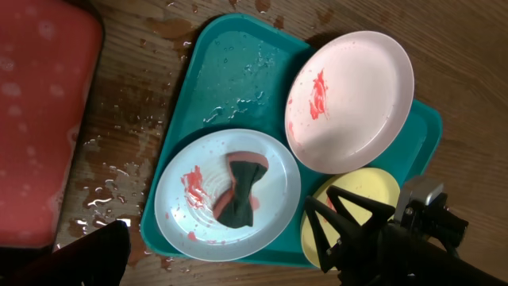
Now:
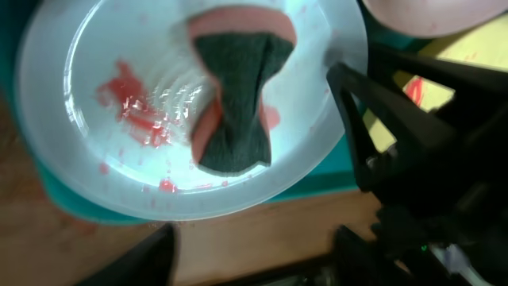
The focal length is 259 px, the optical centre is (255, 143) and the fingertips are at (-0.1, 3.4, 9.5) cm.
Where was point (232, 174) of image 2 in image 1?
[232, 229]
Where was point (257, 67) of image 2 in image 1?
[252, 175]
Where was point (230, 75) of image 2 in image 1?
[241, 177]
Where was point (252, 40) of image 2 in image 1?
[251, 164]
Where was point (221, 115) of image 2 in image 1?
[233, 194]
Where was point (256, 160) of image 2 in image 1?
[245, 224]
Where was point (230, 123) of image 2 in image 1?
[237, 198]
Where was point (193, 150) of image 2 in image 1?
[214, 213]
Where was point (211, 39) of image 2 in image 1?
[237, 162]
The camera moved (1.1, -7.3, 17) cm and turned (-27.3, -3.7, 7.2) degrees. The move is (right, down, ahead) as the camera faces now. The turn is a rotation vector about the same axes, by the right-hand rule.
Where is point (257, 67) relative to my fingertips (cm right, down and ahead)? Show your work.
In image 1: (252, 175)
Lens distortion: small, but the point shifts too little to triangulate reliably
Estimated depth ≈ 11.9 cm
Right of the camera = (x - centre x) × depth / focal length = (257 - 255) × 11.9 / 259 = 0.1 cm
Down from the camera = (y - centre y) × depth / focal length = (67 - 143) × 11.9 / 259 = -3.5 cm
Offset = (right, down, depth) - fingertips = (0.1, -3.5, 11.9) - (-0.1, 3.4, 9.5) = (0.2, -6.9, 2.4) cm
If I closed now, would that point be between the fingertips? no
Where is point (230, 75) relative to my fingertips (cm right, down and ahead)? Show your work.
In image 1: (241, 177)
Lens distortion: small
With the camera's turn undone = (241, 177) rotated by (27.3, 3.7, -7.2) degrees = (254, 50)
Disparity in y = 50 - 75 = -25 px
Pixels from centre = 50 - 143 = -93 px
Depth = (focal length × move down - pixels from centre × move ahead) / disparity = (259 × (-7.3) - (-93) × 17) / (-25) = (-1890.7 - (-1581)) / (-25) = -309.7 / (-25) = 12.4 cm
Right of the camera = (x - centre x) × depth / focal length = (230 - 255) × 12.4 / 259 = -1.2 cm
Down from the camera = (y - centre y) × depth / focal length = (75 - 143) × 12.4 / 259 = -3.3 cm
Offset = (right, down, depth) - fingertips = (-1.2, -3.3, 12.4) - (-0.1, 3.4, 9.5) = (-1.1, -6.7, 2.9) cm
If I closed now, would that point be between the fingertips? no
